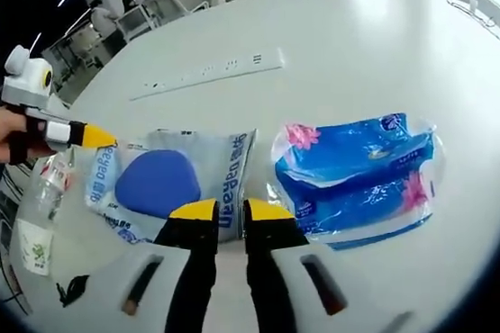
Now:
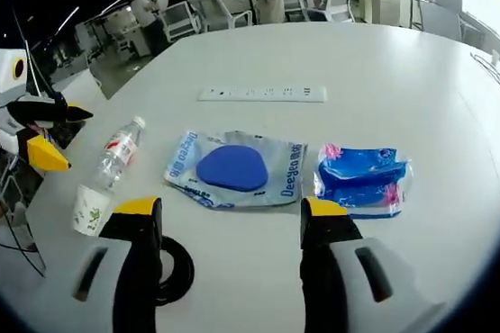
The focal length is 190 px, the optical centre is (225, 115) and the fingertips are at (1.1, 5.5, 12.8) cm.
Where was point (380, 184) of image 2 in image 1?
[394, 179]
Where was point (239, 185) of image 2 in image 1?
[162, 210]
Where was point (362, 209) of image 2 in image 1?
[370, 227]
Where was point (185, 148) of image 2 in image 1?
[103, 164]
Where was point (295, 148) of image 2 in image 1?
[237, 141]
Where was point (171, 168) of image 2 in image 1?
[91, 191]
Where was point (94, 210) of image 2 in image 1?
[35, 246]
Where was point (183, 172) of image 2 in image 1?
[104, 195]
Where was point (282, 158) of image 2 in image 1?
[219, 162]
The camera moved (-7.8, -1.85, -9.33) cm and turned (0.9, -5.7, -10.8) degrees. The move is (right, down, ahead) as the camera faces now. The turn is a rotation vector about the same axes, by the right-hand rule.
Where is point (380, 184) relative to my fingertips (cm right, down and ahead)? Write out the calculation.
Match in image 1: (394, 179)
Lens distortion: large, but it has little effect on this depth
With the camera's turn undone = (394, 179) rotated by (-0.9, 5.7, 10.8) degrees = (415, 225)
Disparity in y = 225 - 184 = 41 px
Pixels from centre = 225 - 115 = 110 px
Depth = (focal length · move down - pixels from centre · move ahead) / disparity = (190 · (-1.85) - 110 · (-9.33)) / 41 = (-351.5 - (-1026.3)) / 41 = 674.8 / 41 = 16.5 cm
Right of the camera ≈ 19.2 cm
Down from the camera ≈ 8.6 cm
From the fingertips = (right, down, depth) - fingertips = (19.2, 8.6, 16.5) - (1.1, 5.5, 12.8) = (18.1, 3.1, 3.7) cm
Would closing now pinch that exact spot? no
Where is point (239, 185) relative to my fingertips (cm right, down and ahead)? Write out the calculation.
Match in image 1: (162, 210)
Lens distortion: too large to triangulate
Depth ≈ 24.7 cm
Right of the camera ≈ 1.9 cm
Down from the camera ≈ 9.6 cm
From the fingertips = (right, down, depth) - fingertips = (1.9, 9.6, 24.7) - (1.1, 5.5, 12.8) = (0.8, 4.1, 11.9) cm
Would closing now pinch that exact spot? no
